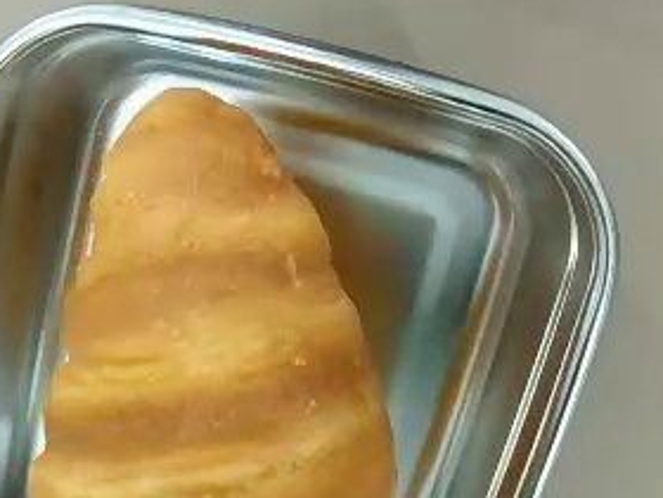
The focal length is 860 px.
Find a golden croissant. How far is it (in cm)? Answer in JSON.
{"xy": [219, 435], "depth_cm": 11.8}
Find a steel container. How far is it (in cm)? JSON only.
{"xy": [524, 233], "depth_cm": 19.8}
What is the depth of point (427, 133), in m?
0.193
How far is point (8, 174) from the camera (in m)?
0.179
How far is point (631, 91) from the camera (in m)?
0.187
